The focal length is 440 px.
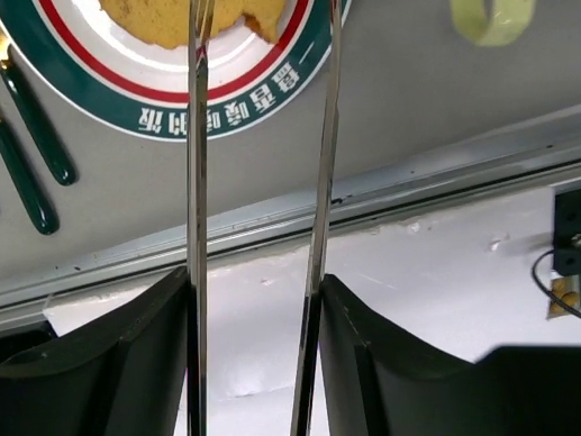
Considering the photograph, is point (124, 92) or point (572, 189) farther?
point (572, 189)

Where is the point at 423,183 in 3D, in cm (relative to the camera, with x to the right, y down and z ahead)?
(9.4, -2.4, 31.9)

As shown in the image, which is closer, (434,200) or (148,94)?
(148,94)

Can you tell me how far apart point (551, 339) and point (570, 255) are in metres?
0.092

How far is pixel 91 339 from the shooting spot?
0.275ft

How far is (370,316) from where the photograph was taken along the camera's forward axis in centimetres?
10.1

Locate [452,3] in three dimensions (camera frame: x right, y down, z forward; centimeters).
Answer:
(7.6, -10.0, 21.1)

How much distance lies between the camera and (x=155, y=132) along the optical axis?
0.884 feet

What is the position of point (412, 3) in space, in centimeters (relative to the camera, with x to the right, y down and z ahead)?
(7.0, -12.2, 25.7)

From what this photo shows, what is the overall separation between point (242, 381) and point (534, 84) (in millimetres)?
330

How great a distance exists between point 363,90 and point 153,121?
13.2 cm

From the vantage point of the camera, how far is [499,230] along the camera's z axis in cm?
33.2

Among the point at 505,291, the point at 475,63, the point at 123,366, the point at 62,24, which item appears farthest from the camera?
the point at 505,291

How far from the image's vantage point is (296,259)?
0.341 m

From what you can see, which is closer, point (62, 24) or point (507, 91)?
point (62, 24)

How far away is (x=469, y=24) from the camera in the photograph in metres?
0.204

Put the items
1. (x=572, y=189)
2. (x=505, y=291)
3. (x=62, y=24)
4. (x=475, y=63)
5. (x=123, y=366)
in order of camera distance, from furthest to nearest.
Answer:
(x=505, y=291) → (x=572, y=189) → (x=475, y=63) → (x=62, y=24) → (x=123, y=366)

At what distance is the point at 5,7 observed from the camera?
0.771 ft

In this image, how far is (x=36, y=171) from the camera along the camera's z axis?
0.979 ft

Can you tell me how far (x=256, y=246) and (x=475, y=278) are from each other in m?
0.175

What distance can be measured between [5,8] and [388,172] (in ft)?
0.820

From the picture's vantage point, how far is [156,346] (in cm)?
10.3
